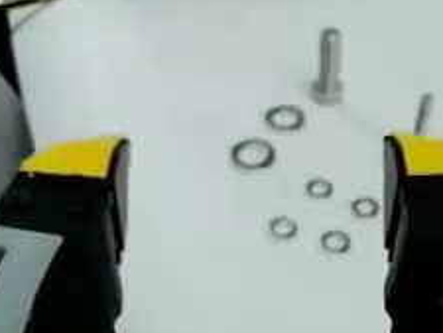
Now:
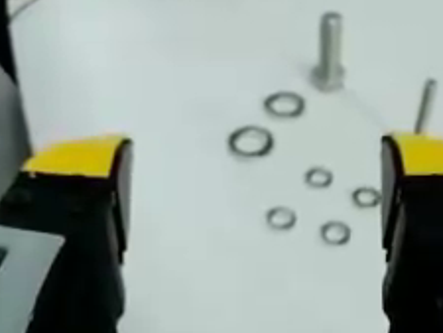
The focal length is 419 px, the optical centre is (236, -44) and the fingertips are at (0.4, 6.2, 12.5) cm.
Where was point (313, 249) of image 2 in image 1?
[314, 257]
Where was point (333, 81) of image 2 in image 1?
[332, 95]
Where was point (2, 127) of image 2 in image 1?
[7, 137]
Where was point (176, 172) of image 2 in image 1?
[178, 183]
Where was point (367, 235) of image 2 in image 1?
[366, 244]
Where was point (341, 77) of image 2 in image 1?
[340, 92]
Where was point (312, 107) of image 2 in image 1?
[311, 120]
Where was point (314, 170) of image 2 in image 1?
[314, 181]
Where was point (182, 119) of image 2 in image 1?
[183, 131]
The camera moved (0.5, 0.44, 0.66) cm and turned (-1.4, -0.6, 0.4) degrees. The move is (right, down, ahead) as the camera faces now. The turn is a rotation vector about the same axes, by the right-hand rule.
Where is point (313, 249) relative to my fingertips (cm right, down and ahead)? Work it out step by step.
Same point in image 1: (314, 257)
Lens distortion: too large to triangulate
Depth by eye ≈ 19.1 cm
Right of the camera ≈ 4.3 cm
Down from the camera ≈ 16.4 cm
From the fingertips = (right, down, depth) - fingertips = (4.3, 16.4, 19.1) - (0.4, 6.2, 12.5) = (3.9, 10.2, 6.6) cm
Is that point where the fingertips would close? no
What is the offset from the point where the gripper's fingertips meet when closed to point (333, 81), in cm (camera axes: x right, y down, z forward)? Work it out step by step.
Same point in image 1: (332, 95)
Lens distortion: too large to triangulate
Depth by eye ≈ 34.2 cm
Right of the camera ≈ 8.3 cm
Down from the camera ≈ 10.7 cm
From the fingertips = (right, down, depth) - fingertips = (8.3, 10.7, 34.2) - (0.4, 6.2, 12.5) = (7.9, 4.5, 21.7) cm
Is that point where the fingertips would close? no
